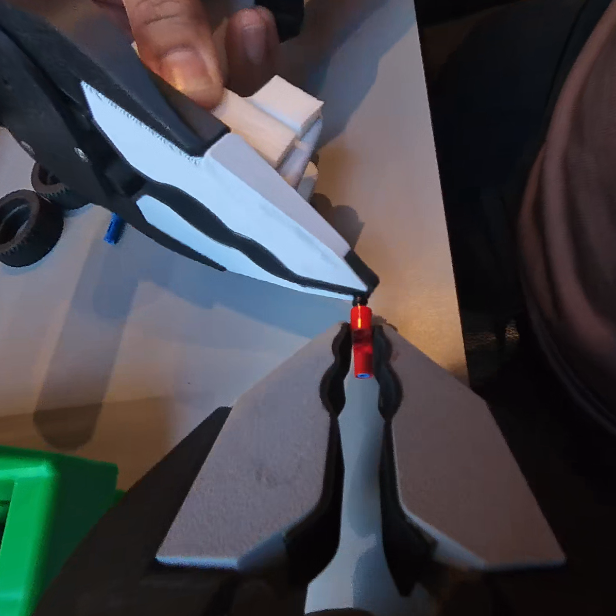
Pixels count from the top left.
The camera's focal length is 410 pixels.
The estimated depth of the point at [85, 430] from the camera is 199 millimeters.
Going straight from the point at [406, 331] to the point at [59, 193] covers 207 millimeters.
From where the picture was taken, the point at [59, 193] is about 257 millimeters away.
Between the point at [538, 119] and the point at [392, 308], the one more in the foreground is the point at [392, 308].
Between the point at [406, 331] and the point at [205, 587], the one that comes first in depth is the point at [205, 587].
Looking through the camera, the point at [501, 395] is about 251 millimeters away.
